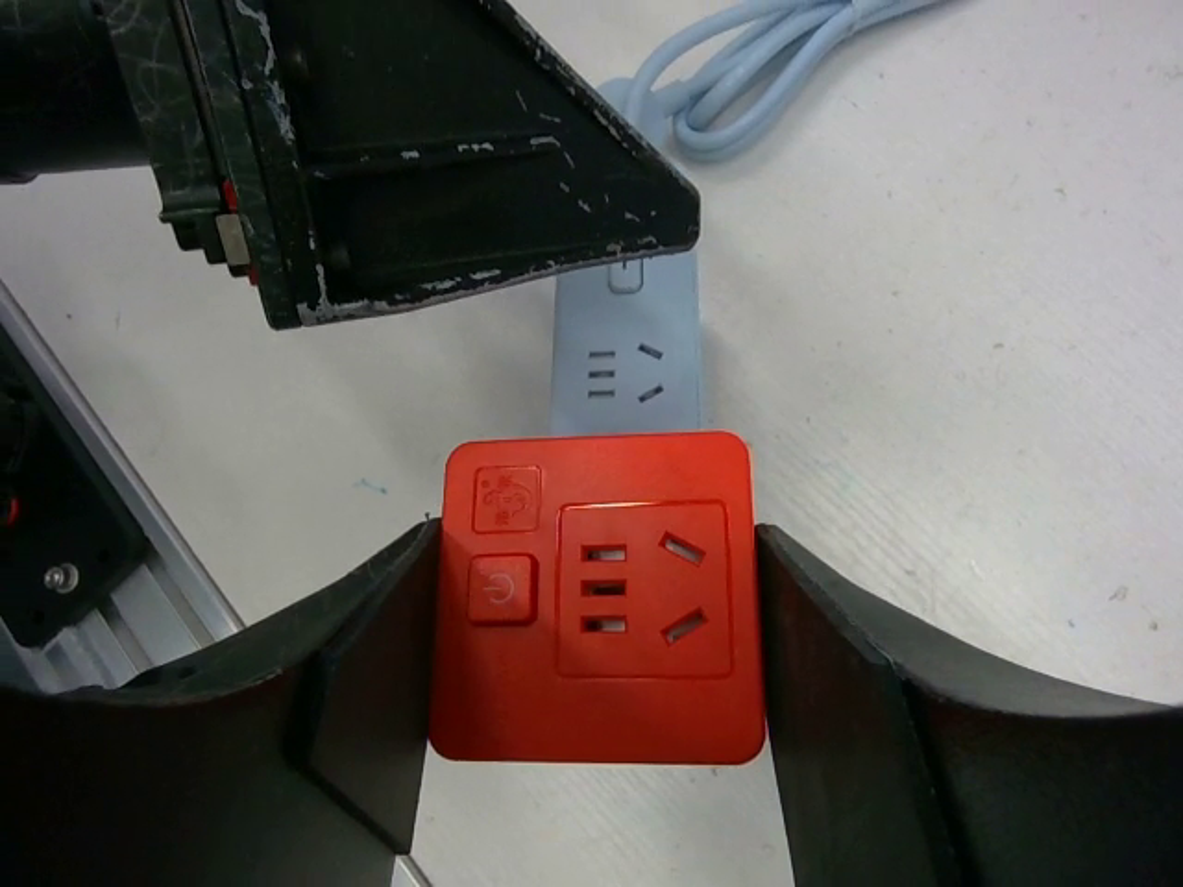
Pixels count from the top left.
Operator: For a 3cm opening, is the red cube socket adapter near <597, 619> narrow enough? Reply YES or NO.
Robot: NO
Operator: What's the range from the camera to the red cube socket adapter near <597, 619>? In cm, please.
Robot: Depth: 13.0cm.
